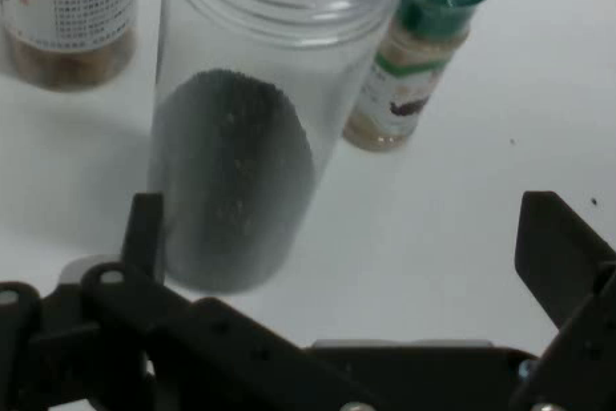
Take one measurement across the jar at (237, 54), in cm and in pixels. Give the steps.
Physical span ~ 6.1 cm
Opposite edges: (160, 38), (360, 81)
Span in the image = sqrt((360 - 160)**2 + (81 - 38)**2) = 205 px
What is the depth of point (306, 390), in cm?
9.8
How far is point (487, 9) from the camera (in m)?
0.438
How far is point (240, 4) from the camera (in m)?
0.201
